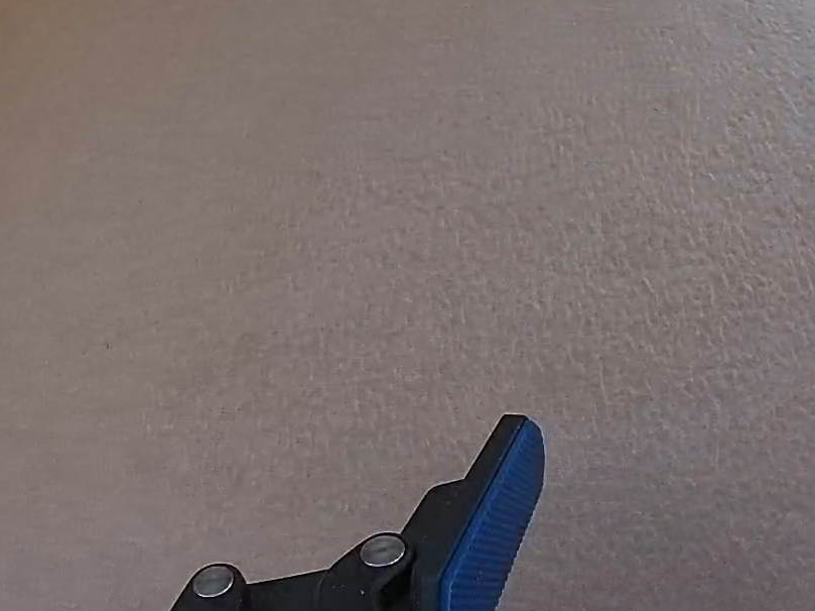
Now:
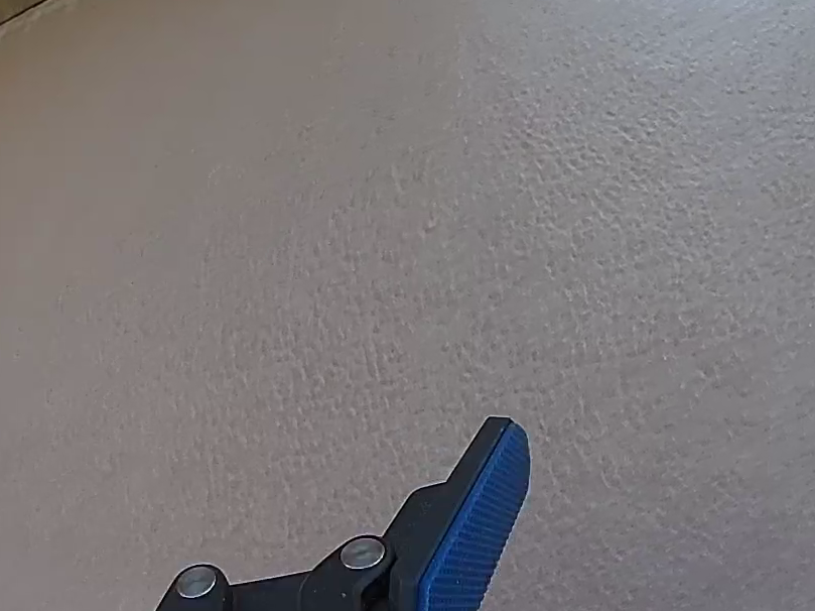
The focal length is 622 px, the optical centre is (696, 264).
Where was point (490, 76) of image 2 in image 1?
out of view
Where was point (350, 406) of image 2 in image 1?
[777, 314]
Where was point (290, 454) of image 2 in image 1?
[709, 361]
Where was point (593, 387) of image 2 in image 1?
out of view
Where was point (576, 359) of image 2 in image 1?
out of view
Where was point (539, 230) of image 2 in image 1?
out of view
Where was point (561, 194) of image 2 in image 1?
out of view
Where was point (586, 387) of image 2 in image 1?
out of view
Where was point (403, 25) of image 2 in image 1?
out of view
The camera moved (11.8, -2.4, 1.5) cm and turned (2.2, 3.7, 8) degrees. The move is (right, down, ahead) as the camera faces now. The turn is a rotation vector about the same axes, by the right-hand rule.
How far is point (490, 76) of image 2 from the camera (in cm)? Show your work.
In image 1: out of view, so can't triangulate
Estimated depth ≈ 24.0 cm
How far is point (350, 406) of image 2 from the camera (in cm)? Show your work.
In image 1: (777, 314)
Lens distortion: too large to triangulate
Estimated depth ≈ 16.2 cm
